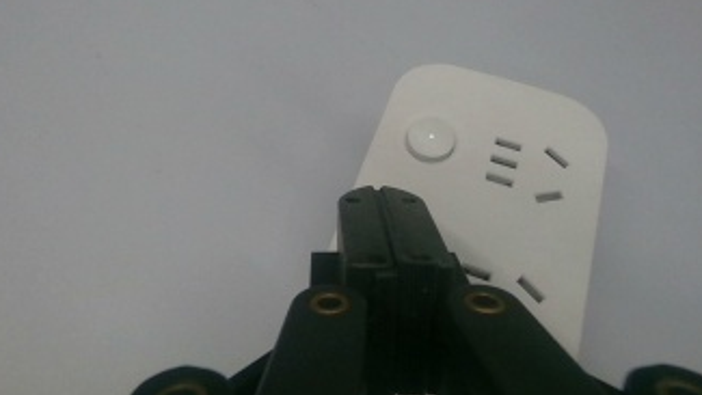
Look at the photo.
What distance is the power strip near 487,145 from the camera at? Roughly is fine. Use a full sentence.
The distance between the lens and the power strip near 487,145 is 14 centimeters.
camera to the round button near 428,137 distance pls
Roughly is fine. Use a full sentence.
The round button near 428,137 sits 14 centimeters from the camera.
